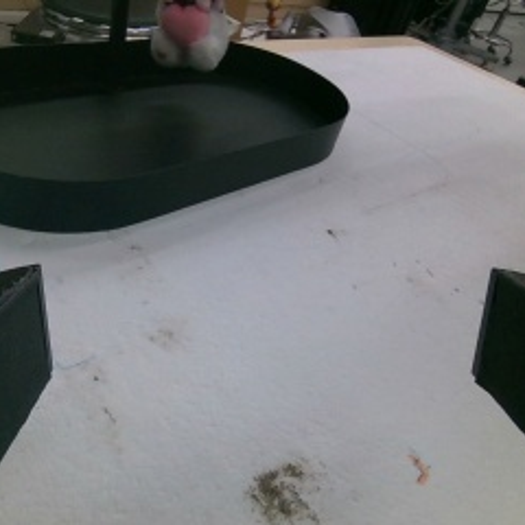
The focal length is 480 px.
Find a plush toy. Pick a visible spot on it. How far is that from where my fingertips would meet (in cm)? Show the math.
Where the fingertips would meet: pixel (255, 294), depth ≈ 11.4 cm
Plush toy: pixel (189, 38), depth ≈ 32.6 cm
Ahead = object depth - fingertip depth = 32.6 - 11.4 = 21.2 cm
Right of the fingertips ≈ -2.7 cm
Down from the fingertips ≈ -16.2 cm
Distance = √(ahead² + right² + down²) = √(21.2² + (-2.7)² + (-16.2)²) = 26.8 cm
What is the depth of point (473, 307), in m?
0.26
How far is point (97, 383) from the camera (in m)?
0.18
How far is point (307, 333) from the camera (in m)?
0.22
